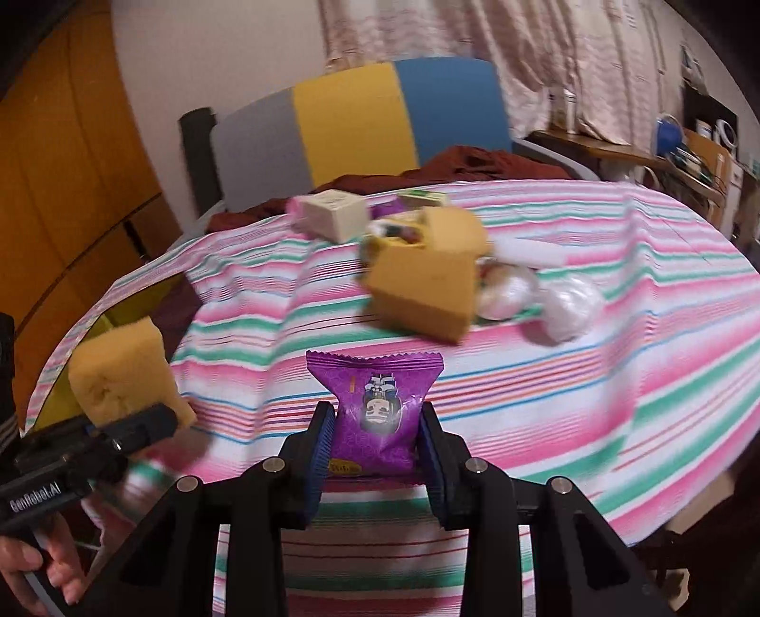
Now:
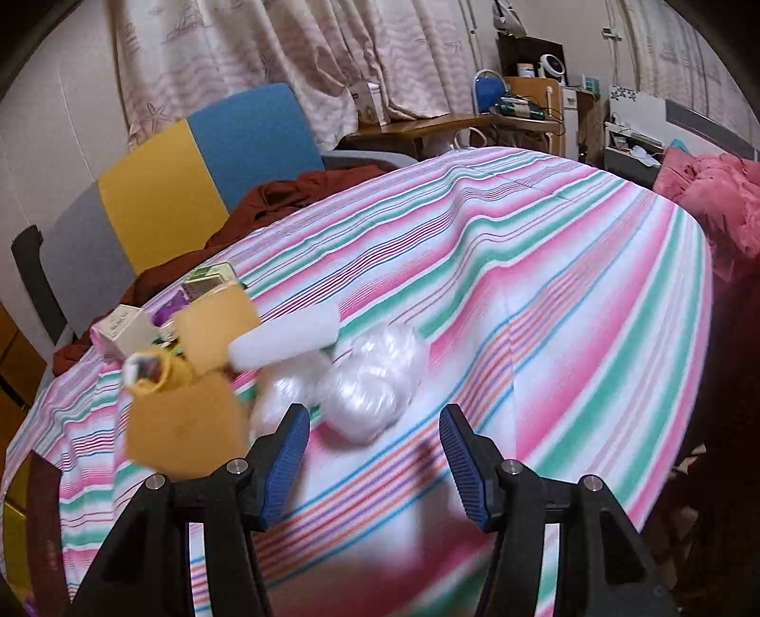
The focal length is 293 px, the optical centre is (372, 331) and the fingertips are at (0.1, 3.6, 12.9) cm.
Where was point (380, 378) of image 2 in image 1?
[585, 300]
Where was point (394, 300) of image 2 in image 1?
[579, 272]
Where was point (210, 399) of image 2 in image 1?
[461, 267]
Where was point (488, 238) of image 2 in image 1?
[648, 259]
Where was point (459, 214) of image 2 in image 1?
[631, 235]
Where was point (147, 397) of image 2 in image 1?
[404, 248]
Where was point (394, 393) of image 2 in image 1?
[588, 315]
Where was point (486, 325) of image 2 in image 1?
[637, 311]
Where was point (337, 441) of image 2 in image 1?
[535, 335]
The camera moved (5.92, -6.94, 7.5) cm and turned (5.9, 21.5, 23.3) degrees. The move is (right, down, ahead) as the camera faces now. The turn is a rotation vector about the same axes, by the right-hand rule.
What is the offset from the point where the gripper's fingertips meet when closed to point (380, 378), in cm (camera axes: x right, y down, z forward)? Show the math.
In image 1: (585, 300)
Lens distortion: too large to triangulate
Depth by eye: about 14.2 cm
Right of the camera = (x - centre x) * depth / focal length = (380 - 372) * 14.2 / 293 = 0.4 cm
Down from the camera = (y - centre y) * depth / focal length = (378 - 331) * 14.2 / 293 = 2.3 cm
Offset = (right, down, depth) - fingertips = (0.4, 2.3, 14.2) - (0.1, 3.6, 12.9) = (0.3, -1.3, 1.3) cm
Is that point where the fingertips would close? no
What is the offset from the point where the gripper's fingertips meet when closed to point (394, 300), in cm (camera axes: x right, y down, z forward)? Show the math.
In image 1: (579, 272)
Lens distortion: too large to triangulate
Depth by eye: about 23.7 cm
Right of the camera = (x - centre x) * depth / focal length = (394 - 372) * 23.7 / 293 = 1.8 cm
Down from the camera = (y - centre y) * depth / focal length = (300 - 331) * 23.7 / 293 = -2.5 cm
Offset = (right, down, depth) - fingertips = (1.8, -2.5, 23.7) - (0.1, 3.6, 12.9) = (1.7, -6.1, 10.8) cm
Is that point where the fingertips would close? no
